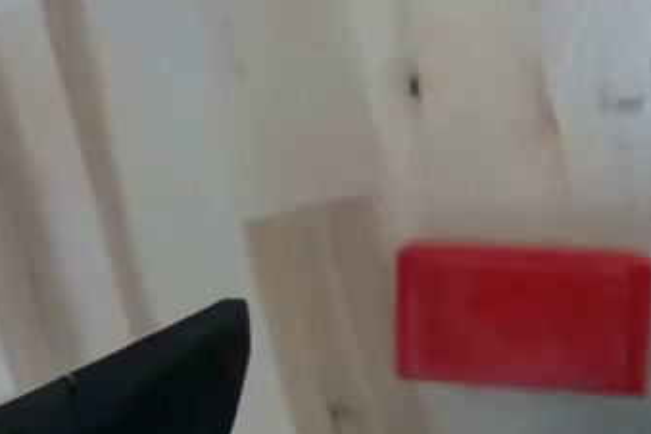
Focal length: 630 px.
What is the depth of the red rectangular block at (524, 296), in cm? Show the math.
Real size ≈ 3.5 cm
Opposite edges: (521, 387), (527, 247)
Size in pixels = √((527 − 521)² + (387 − 247)²) = 140 px
Distance from the camera = focal length × real size ÷ size in pixels = 630 × 3.5 ÷ 140 = 15.8 cm
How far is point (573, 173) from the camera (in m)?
0.164
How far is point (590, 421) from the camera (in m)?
0.171
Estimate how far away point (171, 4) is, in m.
0.174
